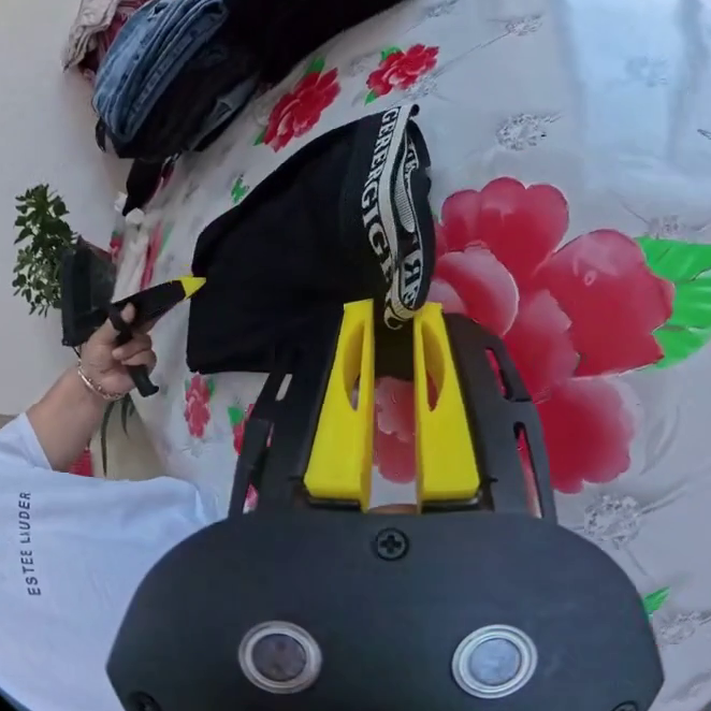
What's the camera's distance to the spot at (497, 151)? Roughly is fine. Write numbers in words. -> seventeen centimetres
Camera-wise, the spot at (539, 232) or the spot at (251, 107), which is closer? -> the spot at (539, 232)
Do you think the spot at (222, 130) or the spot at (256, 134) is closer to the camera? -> the spot at (256, 134)
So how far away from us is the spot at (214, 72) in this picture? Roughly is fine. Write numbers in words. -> thirty-eight centimetres
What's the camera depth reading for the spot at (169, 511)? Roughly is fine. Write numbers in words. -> thirty-four centimetres
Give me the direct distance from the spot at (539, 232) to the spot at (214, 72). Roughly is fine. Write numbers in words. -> sixty-six centimetres
